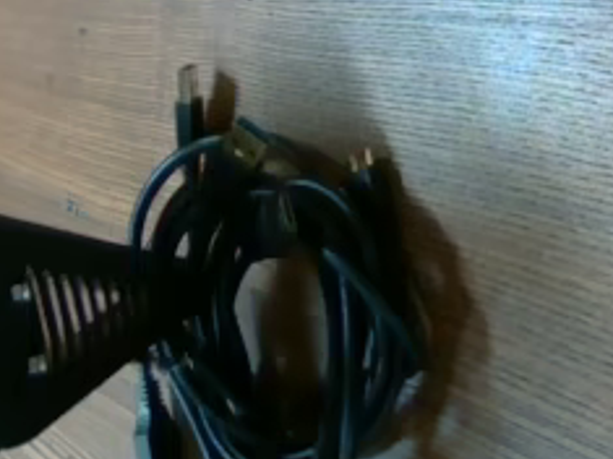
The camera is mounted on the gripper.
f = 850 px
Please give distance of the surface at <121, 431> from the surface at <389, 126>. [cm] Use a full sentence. Measured in 3D, the distance from the surface at <121, 431> to the surface at <389, 126> is 21.2 centimetres.
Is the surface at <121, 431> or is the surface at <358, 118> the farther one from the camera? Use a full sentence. Comparing how far the surface at <121, 431> and the surface at <358, 118> are from the camera, the farther is the surface at <121, 431>.
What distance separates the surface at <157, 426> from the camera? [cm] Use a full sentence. Along the camera's viewing axis, the surface at <157, 426> is 34.2 centimetres out.
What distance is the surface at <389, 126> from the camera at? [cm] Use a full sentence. The camera's distance to the surface at <389, 126> comes out to 26.4 centimetres.
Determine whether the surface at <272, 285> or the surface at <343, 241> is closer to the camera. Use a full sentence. Of the surface at <272, 285> and the surface at <343, 241>, the shallower in depth is the surface at <343, 241>.
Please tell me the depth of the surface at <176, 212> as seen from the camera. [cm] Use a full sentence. From the viewpoint of this photo, the surface at <176, 212> is 29.1 centimetres away.
